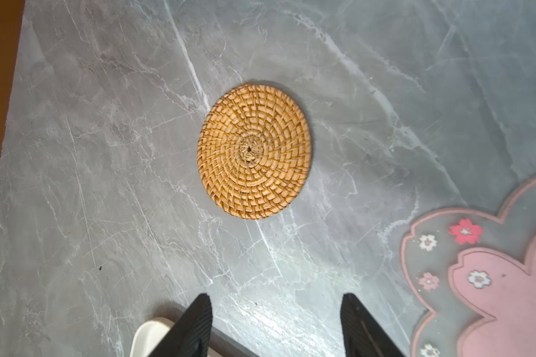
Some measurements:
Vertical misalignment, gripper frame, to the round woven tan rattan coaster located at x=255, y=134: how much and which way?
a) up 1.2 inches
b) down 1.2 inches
a
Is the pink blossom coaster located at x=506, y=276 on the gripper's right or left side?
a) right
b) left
a
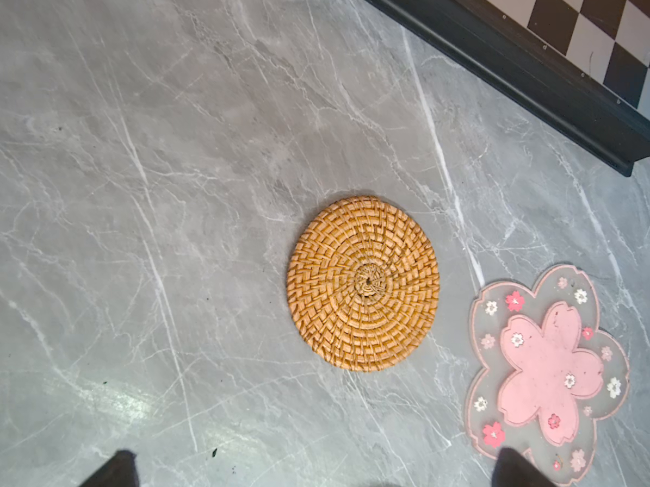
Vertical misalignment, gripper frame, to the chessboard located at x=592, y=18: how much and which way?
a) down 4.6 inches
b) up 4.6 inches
b
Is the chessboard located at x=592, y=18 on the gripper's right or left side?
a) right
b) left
a
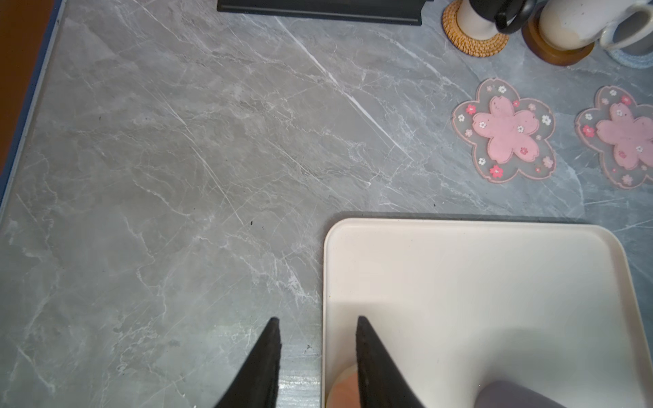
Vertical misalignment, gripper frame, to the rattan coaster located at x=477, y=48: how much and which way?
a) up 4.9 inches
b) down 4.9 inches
a
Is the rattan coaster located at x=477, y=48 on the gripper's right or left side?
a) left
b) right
b
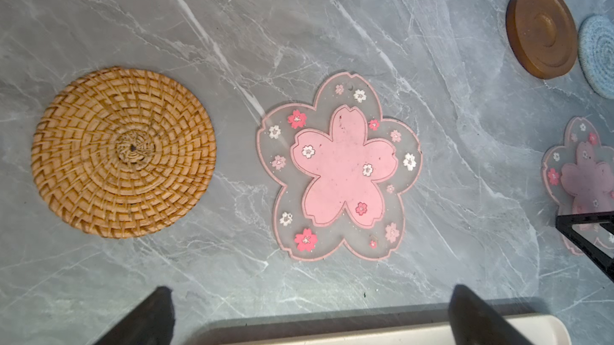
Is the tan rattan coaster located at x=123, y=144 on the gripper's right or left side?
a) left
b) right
a
